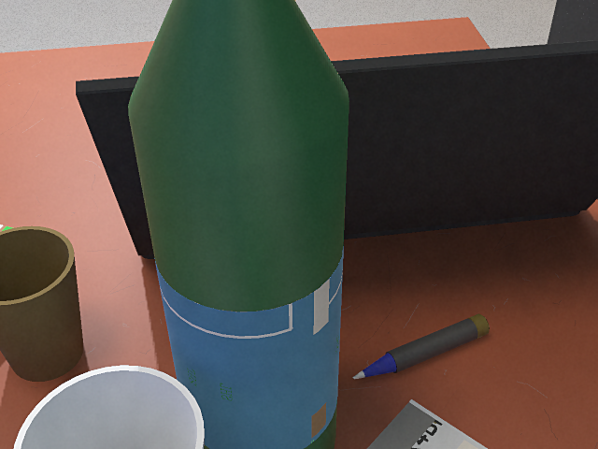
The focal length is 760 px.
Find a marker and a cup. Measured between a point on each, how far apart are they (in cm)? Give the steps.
Marker: at (428, 346), depth ≈ 48.8 cm
Cup: at (43, 316), depth ≈ 44.3 cm
Gap in the image plane ≈ 23.4 cm
Depth gap = 48.8 - 44.3 = 4.5 cm
Total distance = √(gap in the image plane² + depth gap²) = √(23.4² + 4.5²) = 23.8 cm
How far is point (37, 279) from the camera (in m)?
0.495
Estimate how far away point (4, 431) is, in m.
0.459
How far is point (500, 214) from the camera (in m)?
0.584
